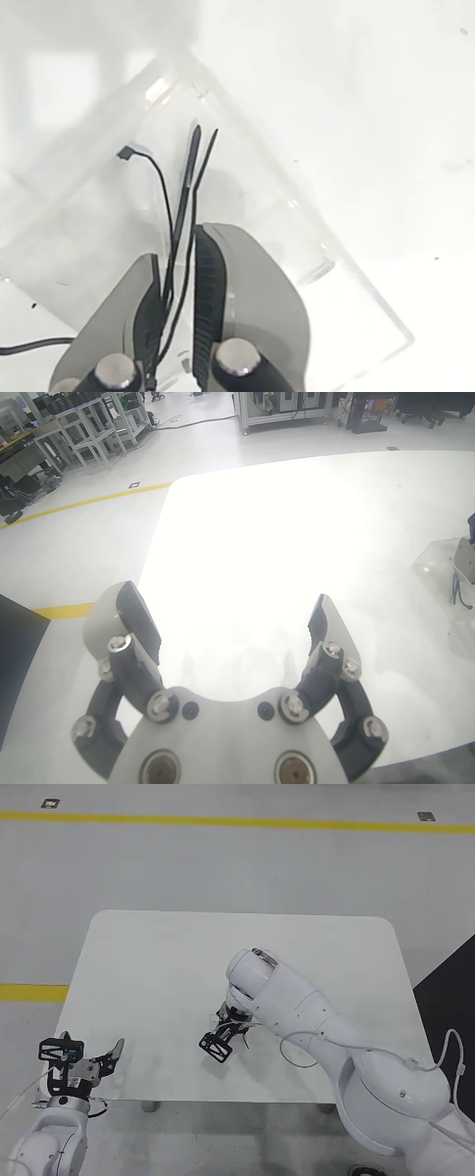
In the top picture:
The distance from the surface at column 455, row 168 to the surface at column 392, row 389 is 100mm.
The z-distance from the camera to the surface at column 53, row 265 is 134mm.
From the lens, the surface at column 392, row 389 is about 192mm away.
